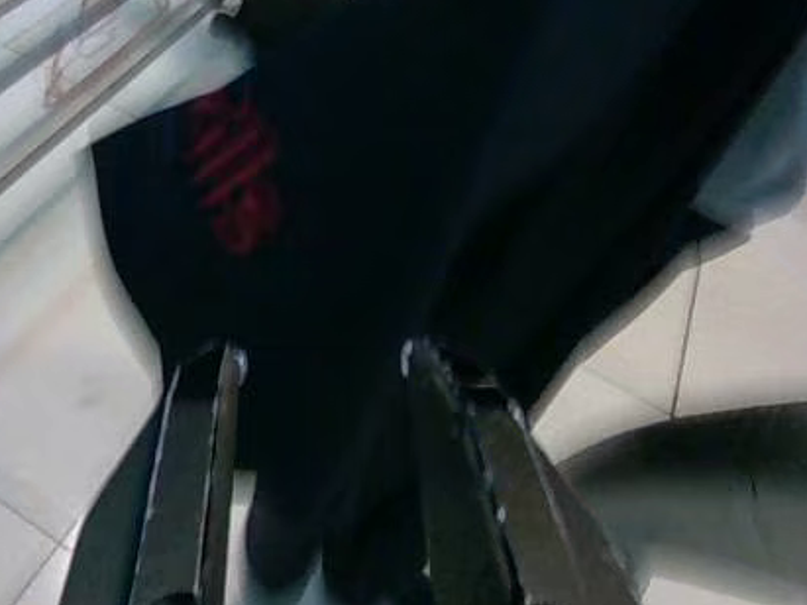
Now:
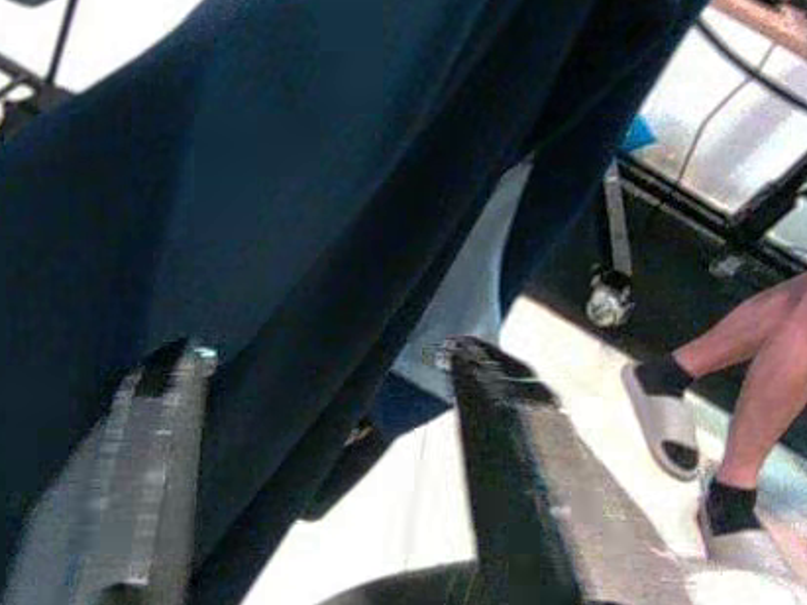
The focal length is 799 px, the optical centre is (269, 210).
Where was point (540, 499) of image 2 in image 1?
on the gripper
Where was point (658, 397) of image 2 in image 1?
out of view
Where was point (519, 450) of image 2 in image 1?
on the gripper
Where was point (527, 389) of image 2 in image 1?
on the gripper
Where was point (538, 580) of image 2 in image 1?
on the gripper
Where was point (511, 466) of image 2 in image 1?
on the gripper
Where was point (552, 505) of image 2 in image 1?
on the gripper
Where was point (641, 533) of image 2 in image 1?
on the gripper
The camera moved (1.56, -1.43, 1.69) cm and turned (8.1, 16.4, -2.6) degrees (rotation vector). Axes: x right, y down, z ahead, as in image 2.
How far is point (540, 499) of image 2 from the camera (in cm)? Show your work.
Match in image 1: it moves with the camera, so can't triangulate
Depth ≈ 7.6 cm
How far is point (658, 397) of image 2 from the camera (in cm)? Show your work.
Match in image 1: out of view, so can't triangulate
Depth ≈ 142.9 cm
